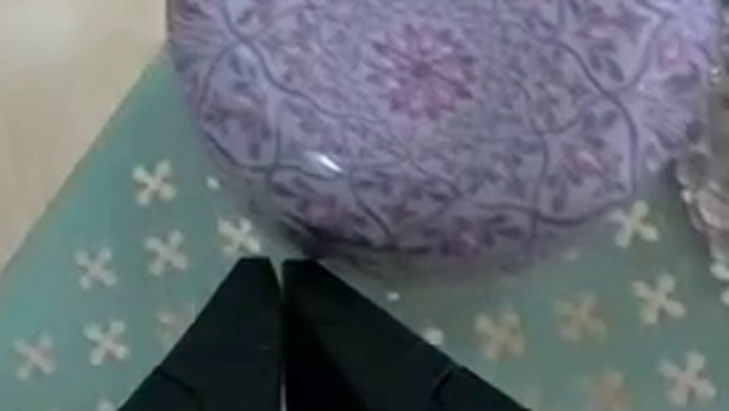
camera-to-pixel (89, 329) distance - 12.6cm
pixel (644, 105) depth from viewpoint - 10.3cm
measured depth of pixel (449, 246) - 10.2cm
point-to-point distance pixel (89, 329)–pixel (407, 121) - 5.9cm
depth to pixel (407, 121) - 10.1cm
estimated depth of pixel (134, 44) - 28.3cm
